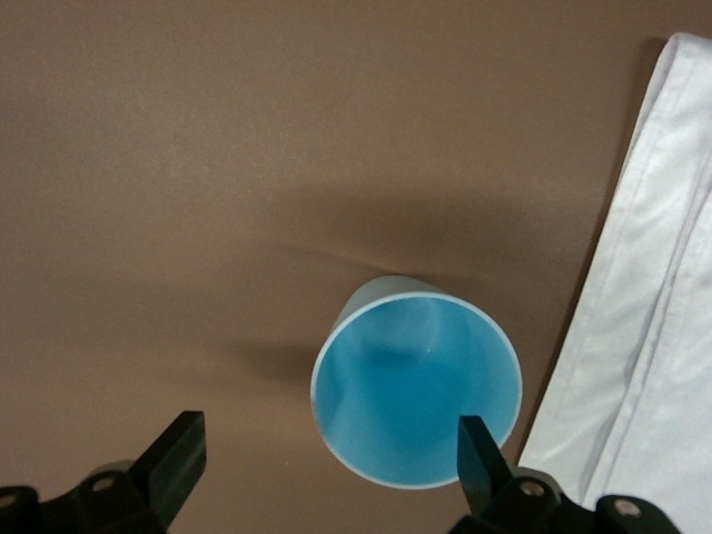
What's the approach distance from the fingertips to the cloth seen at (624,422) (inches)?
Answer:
3.1 inches
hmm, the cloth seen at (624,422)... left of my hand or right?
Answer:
right
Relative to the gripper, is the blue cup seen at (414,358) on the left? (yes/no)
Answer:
no
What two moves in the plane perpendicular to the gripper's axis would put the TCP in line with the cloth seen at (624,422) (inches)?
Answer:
right by 6.4 inches, down by 1.2 inches
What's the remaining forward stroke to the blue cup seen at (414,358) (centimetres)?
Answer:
7.5 centimetres
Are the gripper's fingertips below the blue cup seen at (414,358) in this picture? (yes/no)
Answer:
yes
